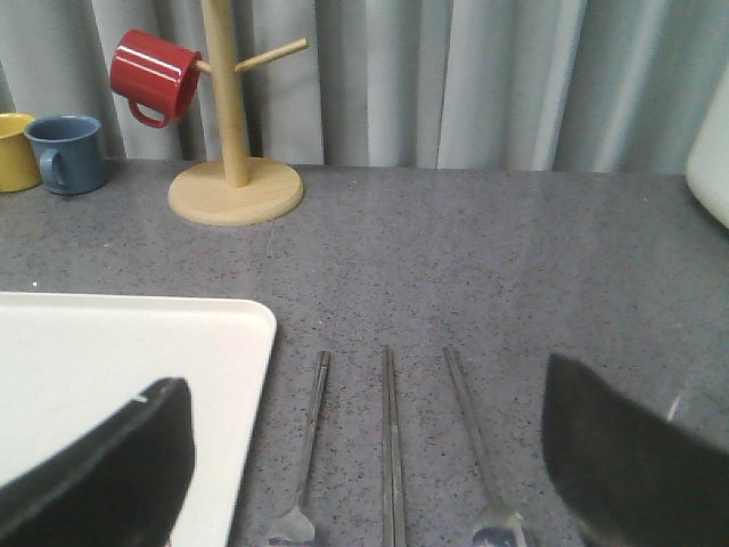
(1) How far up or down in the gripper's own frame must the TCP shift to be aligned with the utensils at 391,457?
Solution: Shift 16.8 cm down.
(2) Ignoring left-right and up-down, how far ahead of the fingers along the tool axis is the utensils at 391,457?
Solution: It's 18.9 cm.
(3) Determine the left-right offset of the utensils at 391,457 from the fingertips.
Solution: My estimate is 1.4 cm right.
